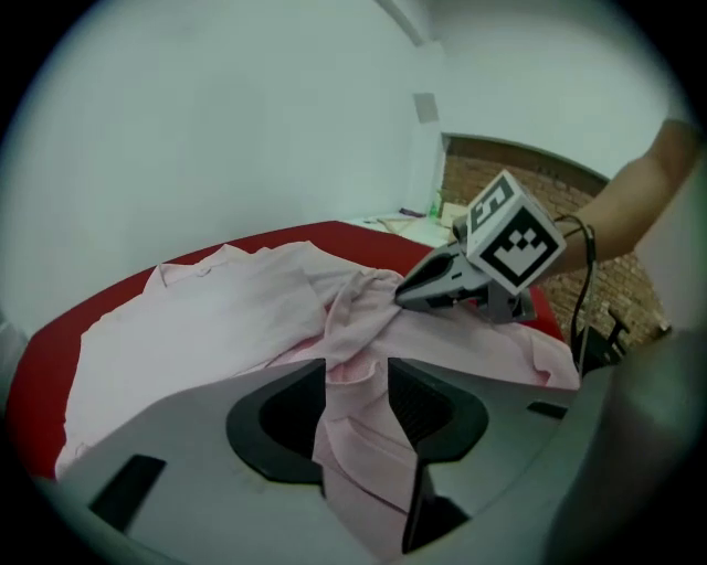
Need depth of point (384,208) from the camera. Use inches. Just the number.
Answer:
38.6
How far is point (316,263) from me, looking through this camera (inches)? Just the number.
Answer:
12.4
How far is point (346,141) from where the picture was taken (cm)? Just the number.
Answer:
59.7
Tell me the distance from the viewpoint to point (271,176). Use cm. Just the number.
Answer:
45.1
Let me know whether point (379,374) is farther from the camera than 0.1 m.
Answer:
yes
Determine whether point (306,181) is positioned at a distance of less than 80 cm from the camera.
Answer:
yes
